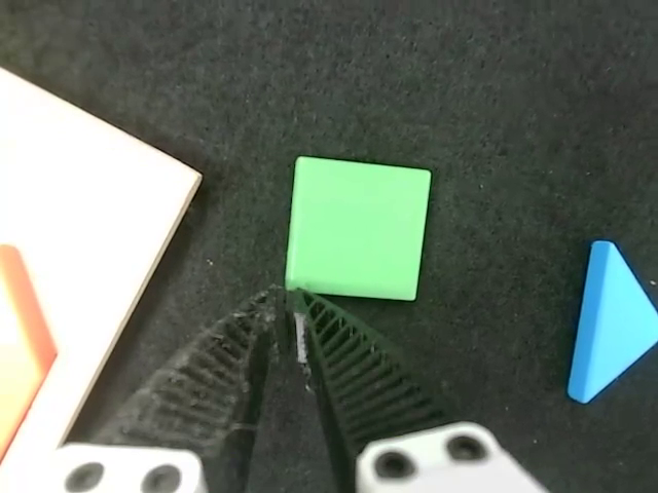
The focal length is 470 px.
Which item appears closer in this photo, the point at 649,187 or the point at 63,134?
the point at 63,134

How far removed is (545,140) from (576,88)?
0.017m

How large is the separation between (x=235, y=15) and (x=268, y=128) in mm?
30

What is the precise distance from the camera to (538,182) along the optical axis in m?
0.138

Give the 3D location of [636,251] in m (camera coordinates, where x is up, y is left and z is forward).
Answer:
(-0.004, -0.097, 0.144)

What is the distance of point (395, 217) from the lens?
12.6 centimetres

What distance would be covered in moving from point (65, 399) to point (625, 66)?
185 mm

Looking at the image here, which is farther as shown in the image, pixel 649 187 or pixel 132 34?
pixel 649 187

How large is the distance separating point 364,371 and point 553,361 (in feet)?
0.258

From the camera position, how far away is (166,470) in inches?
2.87

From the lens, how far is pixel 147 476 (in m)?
0.072

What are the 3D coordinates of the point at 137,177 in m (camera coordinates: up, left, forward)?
(0.016, 0.049, 0.123)

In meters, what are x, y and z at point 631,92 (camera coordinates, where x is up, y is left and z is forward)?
(0.043, -0.091, 0.137)

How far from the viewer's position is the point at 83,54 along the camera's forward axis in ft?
0.396

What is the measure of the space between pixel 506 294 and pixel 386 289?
40mm

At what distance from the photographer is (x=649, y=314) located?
13.8 centimetres

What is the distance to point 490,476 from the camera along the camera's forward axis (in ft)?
0.239

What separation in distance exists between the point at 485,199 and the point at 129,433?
108mm

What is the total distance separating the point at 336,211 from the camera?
124 millimetres

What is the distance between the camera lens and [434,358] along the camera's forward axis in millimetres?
141
